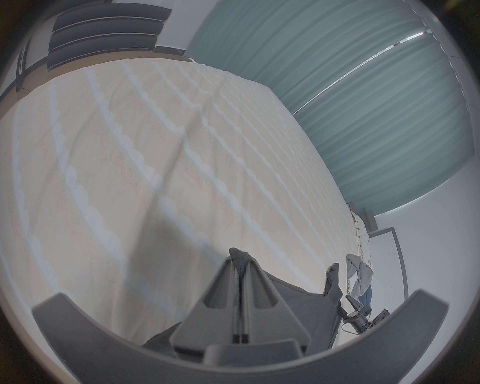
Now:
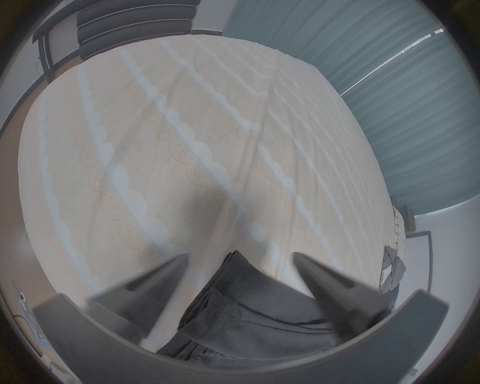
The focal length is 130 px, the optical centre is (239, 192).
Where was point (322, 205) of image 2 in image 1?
[251, 251]
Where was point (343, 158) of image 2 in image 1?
[286, 186]
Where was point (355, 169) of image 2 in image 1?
[302, 193]
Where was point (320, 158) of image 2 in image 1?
[252, 195]
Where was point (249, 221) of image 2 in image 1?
[148, 291]
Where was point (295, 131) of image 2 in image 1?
[219, 168]
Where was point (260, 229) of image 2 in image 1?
[163, 297]
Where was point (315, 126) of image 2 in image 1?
[251, 156]
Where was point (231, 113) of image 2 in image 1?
[133, 162]
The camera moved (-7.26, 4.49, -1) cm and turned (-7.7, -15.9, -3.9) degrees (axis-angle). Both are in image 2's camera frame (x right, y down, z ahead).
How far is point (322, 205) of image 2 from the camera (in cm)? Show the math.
Same point in image 1: (251, 251)
Lens distortion: too large to triangulate
Depth by eye ≈ 19.3 cm
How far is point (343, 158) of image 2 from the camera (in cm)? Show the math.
Same point in image 1: (286, 186)
Lens distortion: too large to triangulate
Depth by eye ≈ 28.9 cm
